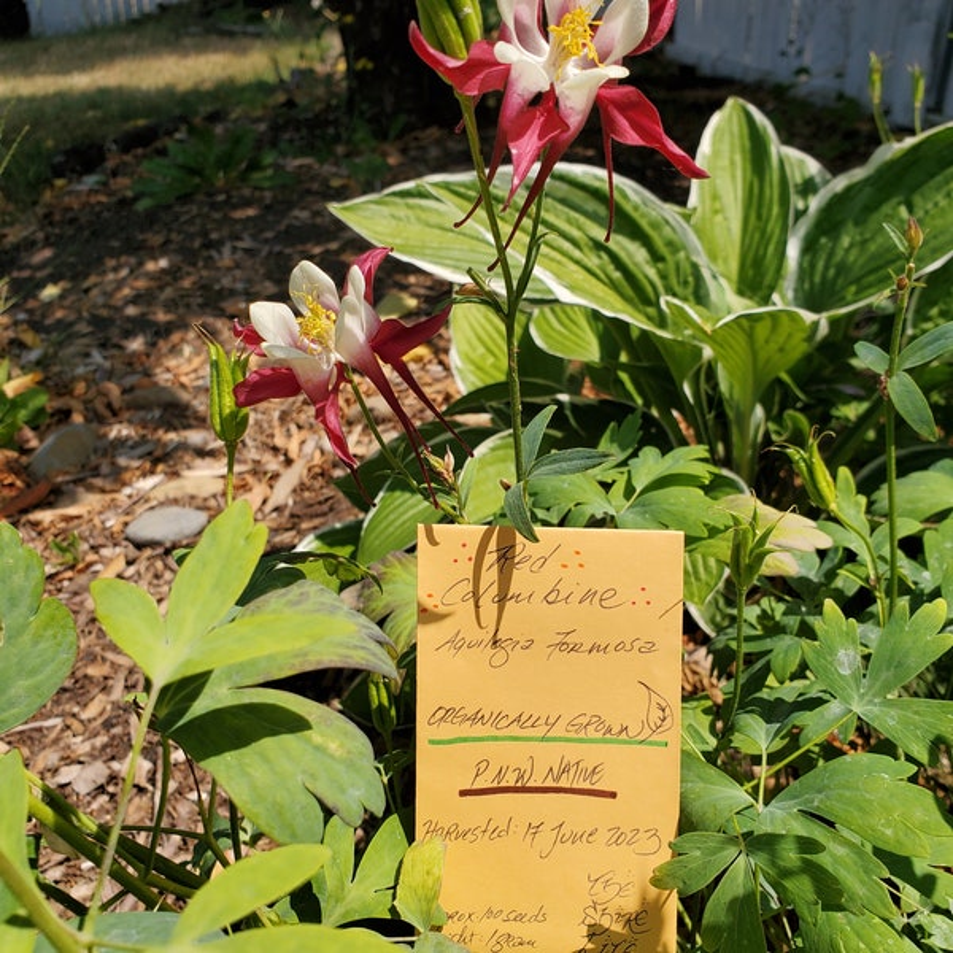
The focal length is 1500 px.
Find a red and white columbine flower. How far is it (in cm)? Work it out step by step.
Pixel: (332, 347)
Edge pixels: (235, 332), (432, 335)
Size in the image = sqrt((432 - 235)^2 + (335 - 332)^2) = 197 px
Real size ≈ 5.2 cm
Depth = focal length * real size / size in the image = 1500 * 5.2 / 197 = 39.6 cm
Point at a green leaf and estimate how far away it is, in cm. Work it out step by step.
Pixel: (564, 248)
Edge pixels: (329, 207), (707, 267)
Size in the image = sqrt((707 - 329)^2 + (267 - 207)^2) = 383 px
Real size ≈ 16.9 cm
Depth = focal length * real size / size in the image = 1500 * 16.9 / 383 = 66.2 cm
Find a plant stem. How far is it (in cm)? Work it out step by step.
Pixel: (509, 285)
Edge pixels: (467, 97), (524, 478)
Size in the image = sqrt((524 - 467)^2 + (478 - 97)^2) = 385 px
Real size ≈ 10.0 cm
Depth = focal length * real size / size in the image = 1500 * 10.0 / 385 = 39.0 cm
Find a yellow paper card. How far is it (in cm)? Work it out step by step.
Pixel: (550, 733)
Edge pixels: (544, 529), (559, 952)
Size in the image = sqrt((559 - 544)^2 + (952 - 529)^2) = 423 px
Real size ≈ 11.6 cm
Depth = focal length * real size / size in the image = 1500 * 11.6 / 423 = 41.1 cm
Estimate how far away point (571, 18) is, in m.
0.366
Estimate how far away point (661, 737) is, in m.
0.407
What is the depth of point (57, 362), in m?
0.966
